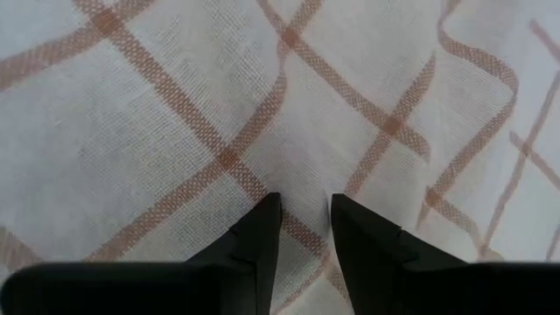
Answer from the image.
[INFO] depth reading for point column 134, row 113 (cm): 9.0
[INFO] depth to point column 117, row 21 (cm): 8.8
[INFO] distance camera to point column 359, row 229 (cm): 7.9
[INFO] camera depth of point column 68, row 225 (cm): 8.6
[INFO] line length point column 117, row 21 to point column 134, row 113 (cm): 2.9
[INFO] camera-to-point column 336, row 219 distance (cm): 9.7
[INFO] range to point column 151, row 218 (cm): 9.3
